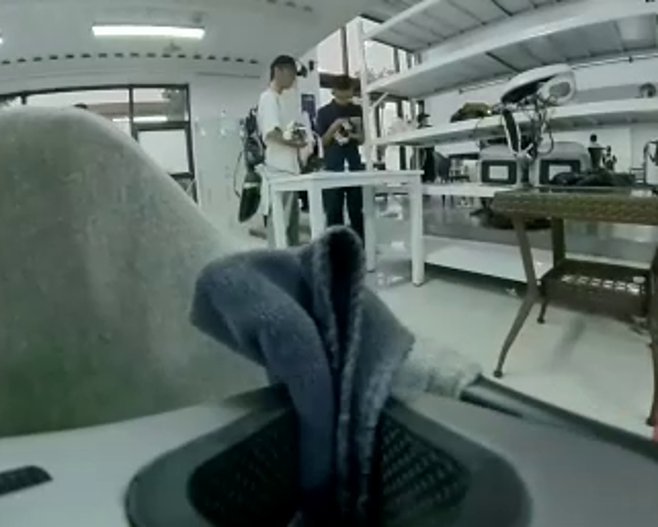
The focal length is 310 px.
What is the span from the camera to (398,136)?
6.645 ft

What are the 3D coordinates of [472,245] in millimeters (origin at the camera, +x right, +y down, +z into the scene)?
(1103, -131, 2235)

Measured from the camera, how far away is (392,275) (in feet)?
7.469

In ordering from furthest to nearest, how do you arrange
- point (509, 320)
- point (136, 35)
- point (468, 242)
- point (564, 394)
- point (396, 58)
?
point (396, 58) > point (136, 35) > point (468, 242) > point (509, 320) > point (564, 394)

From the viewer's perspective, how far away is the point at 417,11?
160.8 centimetres

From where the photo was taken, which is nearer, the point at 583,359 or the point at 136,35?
the point at 583,359

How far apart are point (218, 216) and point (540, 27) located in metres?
4.469

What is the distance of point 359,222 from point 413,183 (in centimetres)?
73.7

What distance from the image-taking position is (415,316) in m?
1.608

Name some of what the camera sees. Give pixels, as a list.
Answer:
- brown table (595, 232)
- cloth (329, 333)

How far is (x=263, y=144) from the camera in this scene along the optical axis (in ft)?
6.888

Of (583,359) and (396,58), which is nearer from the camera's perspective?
(583,359)

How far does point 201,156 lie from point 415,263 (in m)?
3.727

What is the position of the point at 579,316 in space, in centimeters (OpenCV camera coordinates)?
(123.0, 28.7, 127.1)

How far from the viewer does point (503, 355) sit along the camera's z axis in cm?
99.8

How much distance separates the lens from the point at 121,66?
11.582 feet

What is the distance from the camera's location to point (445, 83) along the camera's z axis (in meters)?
1.983

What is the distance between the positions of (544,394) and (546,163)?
1.184 m
